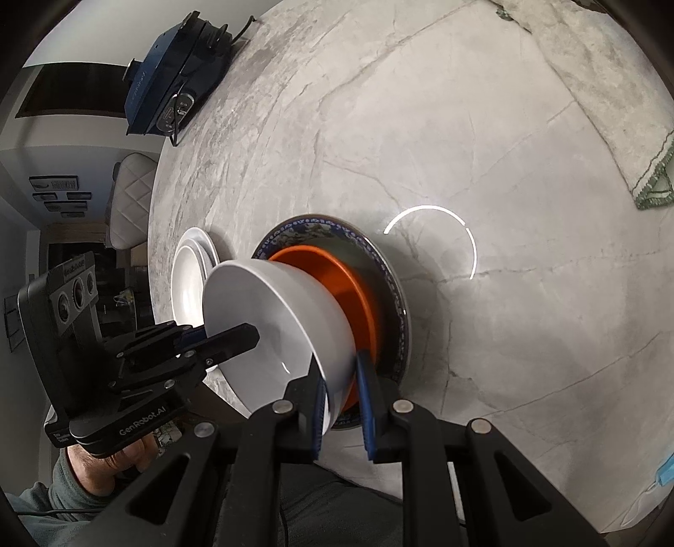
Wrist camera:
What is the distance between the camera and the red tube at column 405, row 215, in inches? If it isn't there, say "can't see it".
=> can't see it
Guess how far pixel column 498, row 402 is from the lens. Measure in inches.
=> 5.5 inches
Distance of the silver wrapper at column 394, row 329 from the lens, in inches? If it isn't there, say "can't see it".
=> can't see it
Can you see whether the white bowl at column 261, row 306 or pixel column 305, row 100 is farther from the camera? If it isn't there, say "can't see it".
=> pixel column 305, row 100
